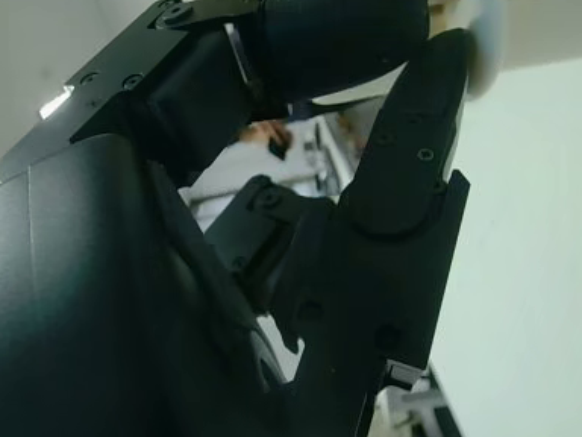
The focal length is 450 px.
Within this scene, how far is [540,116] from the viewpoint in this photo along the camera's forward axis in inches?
11.96

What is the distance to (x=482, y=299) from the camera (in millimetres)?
462

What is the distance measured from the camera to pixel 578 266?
0.29m

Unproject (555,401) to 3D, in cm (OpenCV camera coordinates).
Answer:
(21.3, 14.7, 35.2)

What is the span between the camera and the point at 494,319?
1.454 feet

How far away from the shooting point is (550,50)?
14.2 centimetres

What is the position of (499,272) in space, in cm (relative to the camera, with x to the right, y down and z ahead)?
(19.0, 4.9, 40.9)

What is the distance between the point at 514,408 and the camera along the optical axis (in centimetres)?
43.7

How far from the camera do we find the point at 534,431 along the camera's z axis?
15.81 inches

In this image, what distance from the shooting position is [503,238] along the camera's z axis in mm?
389

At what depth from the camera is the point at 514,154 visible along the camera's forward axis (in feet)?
1.13
